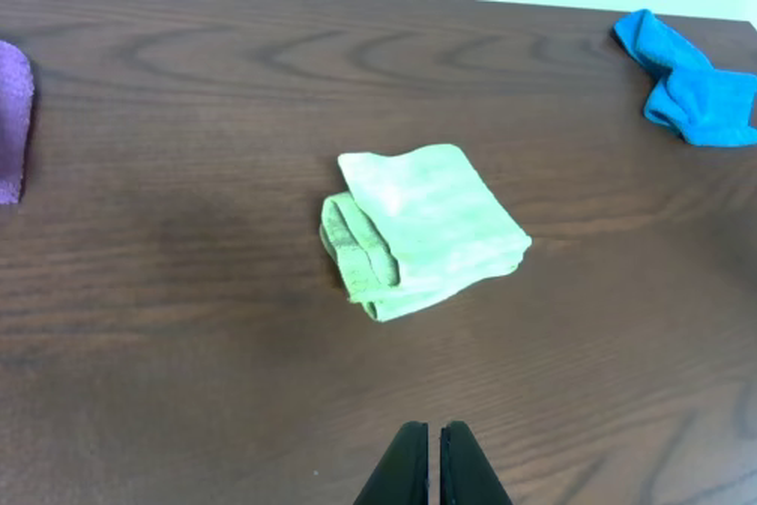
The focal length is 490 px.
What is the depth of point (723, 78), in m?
0.64
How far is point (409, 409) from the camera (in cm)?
34.6
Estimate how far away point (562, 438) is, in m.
0.38
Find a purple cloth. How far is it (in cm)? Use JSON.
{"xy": [0, 75], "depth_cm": 33.1}
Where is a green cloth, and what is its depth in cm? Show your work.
Location: (421, 235)
Opposite edges: (393, 158), (449, 295)
Apparent size = √((449 − 393)² + (295 − 158)²) = 148 px
True size ≈ 11.6 cm
Depth = focal length × true size ÷ apparent size = 490 × 11.6 ÷ 148 = 38.4 cm
